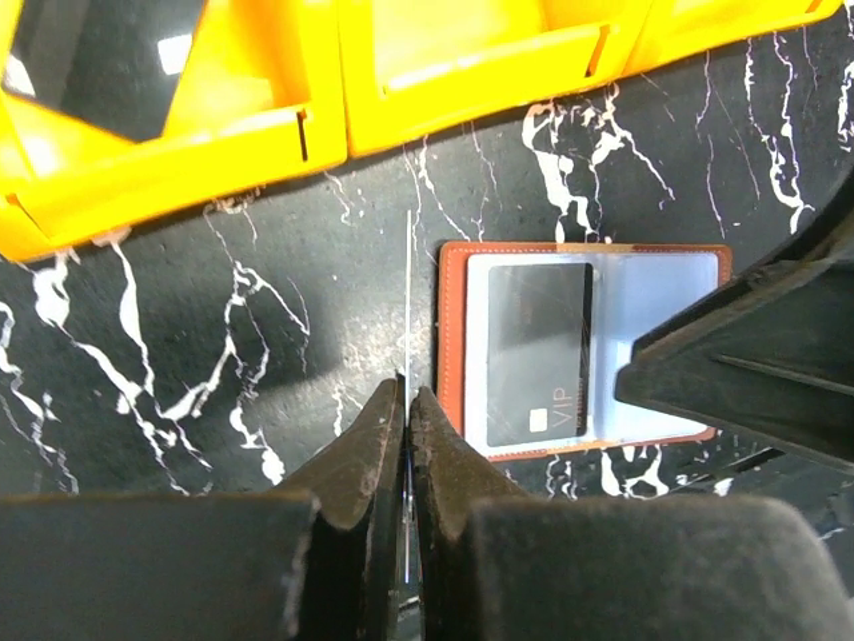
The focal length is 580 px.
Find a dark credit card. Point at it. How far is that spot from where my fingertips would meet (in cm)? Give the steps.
Where the fingertips would meet: pixel (406, 395), depth ≈ 14.9 cm
Dark credit card: pixel (537, 293), depth ≈ 26.6 cm
Forward = object depth − fingertip depth = 26.6 − 14.9 = 11.7 cm
Right of the fingertips ≈ 5.8 cm
Down from the fingertips ≈ -3.3 cm
Distance = √(forward² + right² + down²) = √(11.7² + 5.8² + (-3.3)²) = 13.5 cm
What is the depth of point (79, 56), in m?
0.205
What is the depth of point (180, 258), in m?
0.230
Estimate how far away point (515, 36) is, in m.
0.252
